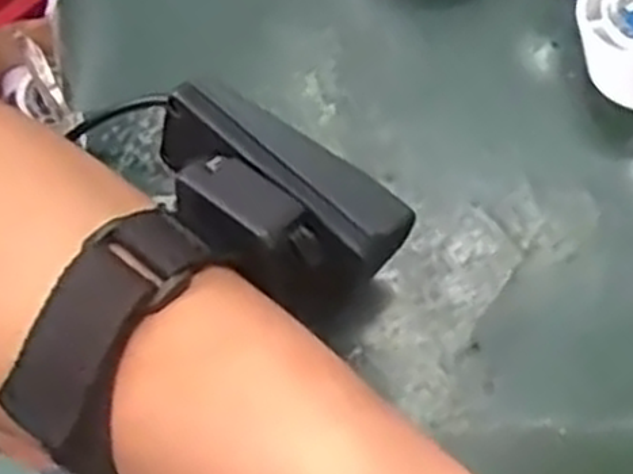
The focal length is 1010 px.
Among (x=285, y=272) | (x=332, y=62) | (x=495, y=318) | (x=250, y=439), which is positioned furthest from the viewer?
(x=332, y=62)

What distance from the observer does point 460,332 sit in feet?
1.00

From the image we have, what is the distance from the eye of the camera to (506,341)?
0.30 m

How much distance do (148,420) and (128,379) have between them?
10mm

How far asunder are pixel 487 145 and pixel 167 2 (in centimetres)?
12.3

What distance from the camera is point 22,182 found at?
0.26 metres

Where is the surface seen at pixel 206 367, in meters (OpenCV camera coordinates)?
(-0.025, 0.029, 0.230)

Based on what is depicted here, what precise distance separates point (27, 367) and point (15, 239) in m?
0.04

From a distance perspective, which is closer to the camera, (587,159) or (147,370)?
(147,370)

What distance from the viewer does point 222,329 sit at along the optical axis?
233 mm

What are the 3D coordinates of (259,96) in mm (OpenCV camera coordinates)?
(-19, -46, 331)

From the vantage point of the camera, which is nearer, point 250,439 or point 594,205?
point 250,439

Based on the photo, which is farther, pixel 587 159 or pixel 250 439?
pixel 587 159

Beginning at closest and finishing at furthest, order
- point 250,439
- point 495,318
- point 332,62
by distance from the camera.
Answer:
1. point 250,439
2. point 495,318
3. point 332,62

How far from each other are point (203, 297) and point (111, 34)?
0.444 feet

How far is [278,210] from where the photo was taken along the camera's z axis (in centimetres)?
25.3

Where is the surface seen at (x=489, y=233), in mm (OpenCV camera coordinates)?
(54, -1, 315)

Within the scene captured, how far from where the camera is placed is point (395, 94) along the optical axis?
13.11 inches

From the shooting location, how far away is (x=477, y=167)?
32.3 cm

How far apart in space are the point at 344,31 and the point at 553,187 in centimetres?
8.8

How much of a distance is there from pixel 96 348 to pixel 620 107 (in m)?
0.19

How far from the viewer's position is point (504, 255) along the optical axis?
312 millimetres

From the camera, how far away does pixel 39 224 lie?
0.845 feet
